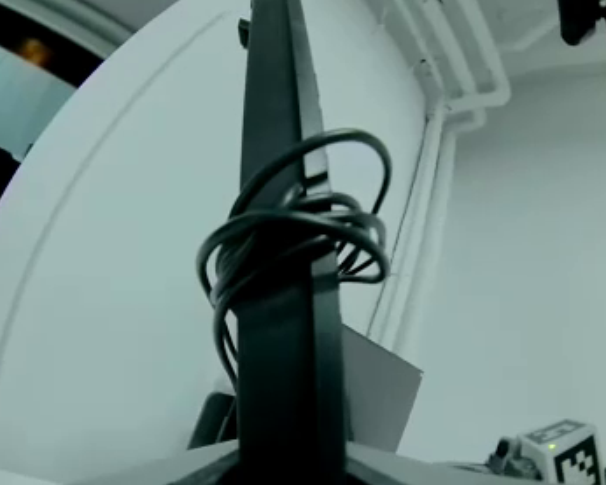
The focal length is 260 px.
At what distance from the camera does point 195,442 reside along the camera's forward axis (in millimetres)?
362

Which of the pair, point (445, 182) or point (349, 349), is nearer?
point (349, 349)

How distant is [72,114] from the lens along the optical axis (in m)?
0.371

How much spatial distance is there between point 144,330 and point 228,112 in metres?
0.531

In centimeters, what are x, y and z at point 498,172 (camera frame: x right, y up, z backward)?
(111.9, 44.8, -138.0)

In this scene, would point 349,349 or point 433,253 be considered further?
point 433,253

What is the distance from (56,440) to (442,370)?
4.239 ft

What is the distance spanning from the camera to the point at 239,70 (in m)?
0.647

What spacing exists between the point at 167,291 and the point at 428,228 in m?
1.197

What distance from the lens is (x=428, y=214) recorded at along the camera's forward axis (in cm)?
131.2

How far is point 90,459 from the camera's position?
11.87 inches

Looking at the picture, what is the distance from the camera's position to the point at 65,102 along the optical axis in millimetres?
362

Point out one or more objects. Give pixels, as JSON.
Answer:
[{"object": "coiled cable", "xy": [296, 217]}]

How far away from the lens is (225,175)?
59.8cm

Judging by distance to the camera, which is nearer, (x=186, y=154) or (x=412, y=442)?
(x=186, y=154)

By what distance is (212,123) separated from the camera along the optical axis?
0.586 metres

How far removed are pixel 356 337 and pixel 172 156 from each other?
54.1cm

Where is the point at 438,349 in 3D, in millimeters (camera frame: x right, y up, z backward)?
(609, -443, -1030)
